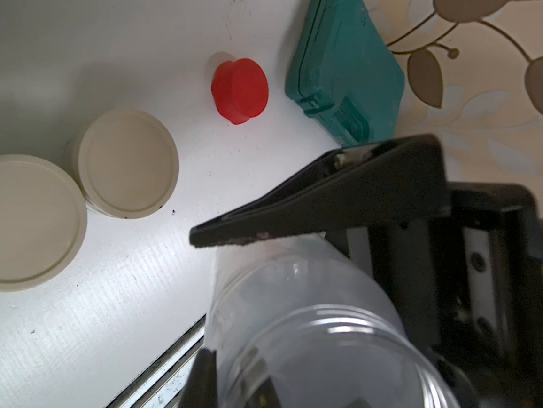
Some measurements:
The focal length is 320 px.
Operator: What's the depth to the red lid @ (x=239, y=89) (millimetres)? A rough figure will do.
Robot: About 354 millimetres.
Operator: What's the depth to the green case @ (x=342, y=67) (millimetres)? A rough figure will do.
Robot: About 460 millimetres.
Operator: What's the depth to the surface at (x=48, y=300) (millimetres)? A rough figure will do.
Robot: About 247 millimetres.
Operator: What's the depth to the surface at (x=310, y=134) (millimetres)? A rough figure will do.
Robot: About 503 millimetres.
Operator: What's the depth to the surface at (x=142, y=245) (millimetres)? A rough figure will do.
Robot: About 306 millimetres.
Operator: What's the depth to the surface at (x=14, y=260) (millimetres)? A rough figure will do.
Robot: About 176 millimetres.
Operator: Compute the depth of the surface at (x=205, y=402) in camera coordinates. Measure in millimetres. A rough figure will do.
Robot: About 72 millimetres.
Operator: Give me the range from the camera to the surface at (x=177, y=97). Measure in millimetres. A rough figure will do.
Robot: About 329 millimetres.
